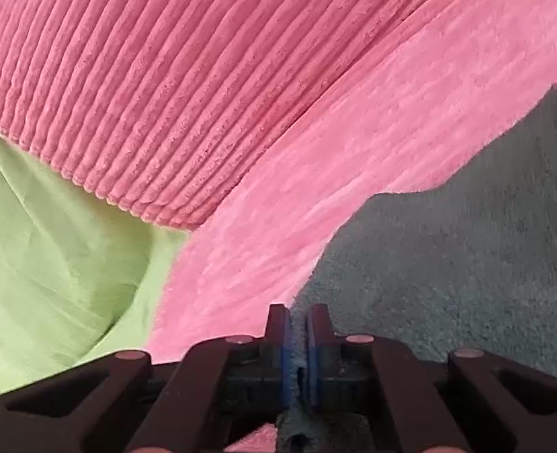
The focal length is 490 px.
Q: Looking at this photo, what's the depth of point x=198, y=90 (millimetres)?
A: about 485 millimetres
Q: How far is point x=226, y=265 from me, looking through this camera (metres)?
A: about 0.457 metres
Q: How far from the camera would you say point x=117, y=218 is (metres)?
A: about 0.681 metres
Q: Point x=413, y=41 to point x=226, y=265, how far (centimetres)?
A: about 25.6 centimetres
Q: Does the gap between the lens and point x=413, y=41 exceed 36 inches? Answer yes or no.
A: no
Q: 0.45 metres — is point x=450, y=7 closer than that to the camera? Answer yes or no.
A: yes
